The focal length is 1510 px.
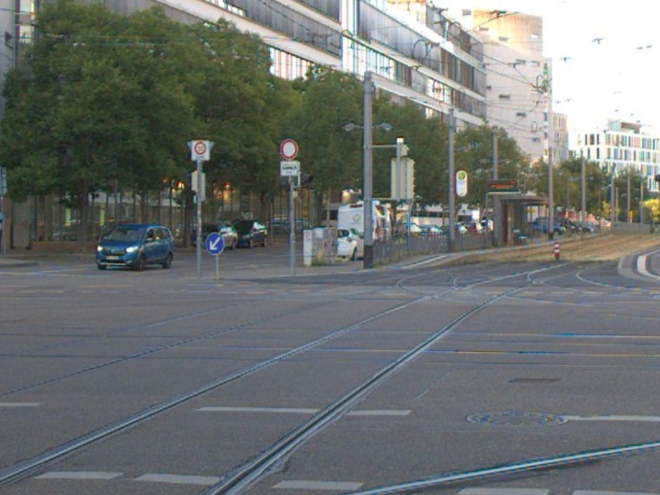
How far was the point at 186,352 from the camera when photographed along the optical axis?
1954cm

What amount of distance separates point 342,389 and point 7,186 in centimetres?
4821

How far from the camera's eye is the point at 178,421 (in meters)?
12.3

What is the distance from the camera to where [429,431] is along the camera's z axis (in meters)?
11.6

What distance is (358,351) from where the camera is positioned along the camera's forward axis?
1938 cm

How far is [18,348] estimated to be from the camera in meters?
20.0

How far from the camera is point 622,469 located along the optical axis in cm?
988

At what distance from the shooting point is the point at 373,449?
417 inches

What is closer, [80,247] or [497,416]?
[497,416]

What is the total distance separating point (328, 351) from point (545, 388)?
5.15 m

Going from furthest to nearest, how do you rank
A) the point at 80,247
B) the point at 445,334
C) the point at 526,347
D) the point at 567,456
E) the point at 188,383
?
the point at 80,247 → the point at 445,334 → the point at 526,347 → the point at 188,383 → the point at 567,456

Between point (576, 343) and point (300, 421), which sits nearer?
point (300, 421)

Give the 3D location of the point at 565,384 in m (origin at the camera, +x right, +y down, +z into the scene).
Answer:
(2.37, 1.32, 15.15)

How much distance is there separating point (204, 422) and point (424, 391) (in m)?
3.01

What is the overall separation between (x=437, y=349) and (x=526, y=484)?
34.6ft

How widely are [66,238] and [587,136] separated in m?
25.8

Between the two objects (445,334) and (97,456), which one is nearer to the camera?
(97,456)

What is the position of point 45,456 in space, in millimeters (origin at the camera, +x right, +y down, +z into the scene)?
(-1963, 1371, 10552)

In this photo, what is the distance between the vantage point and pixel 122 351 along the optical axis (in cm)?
1960

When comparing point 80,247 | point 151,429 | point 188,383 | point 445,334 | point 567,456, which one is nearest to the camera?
point 567,456

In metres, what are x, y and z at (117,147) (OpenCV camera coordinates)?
(-8.84, -3.98, 62.90)

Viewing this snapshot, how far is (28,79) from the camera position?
6690 cm

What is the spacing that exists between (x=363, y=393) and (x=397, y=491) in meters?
5.25
